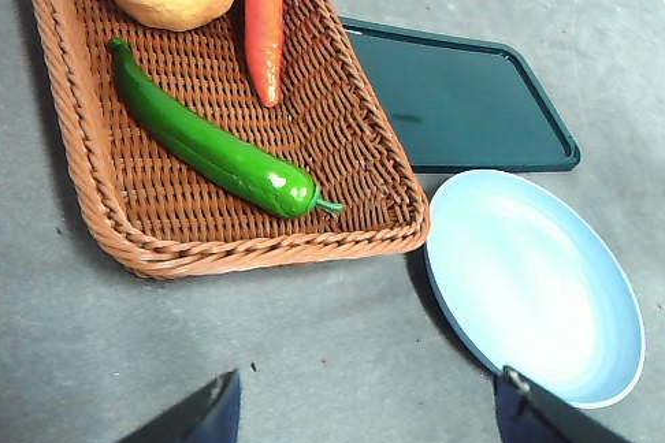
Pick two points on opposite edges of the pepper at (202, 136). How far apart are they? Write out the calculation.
True size ≈ 13.8 cm
Edge pixels: (113, 72), (308, 212)
Size in the image = √((308 - 113)² + (212 - 72)²) = 240 px
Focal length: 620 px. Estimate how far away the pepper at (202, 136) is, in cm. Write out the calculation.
Depth = focal length × true size / size in the image = 620 × 13.8 / 240 = 35.6 cm
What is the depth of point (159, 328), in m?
0.317
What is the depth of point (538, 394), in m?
0.115
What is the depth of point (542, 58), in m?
0.698
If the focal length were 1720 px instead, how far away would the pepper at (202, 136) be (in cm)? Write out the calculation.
Depth = focal length × true size / size in the image = 1720 × 13.8 / 240 = 98.9 cm
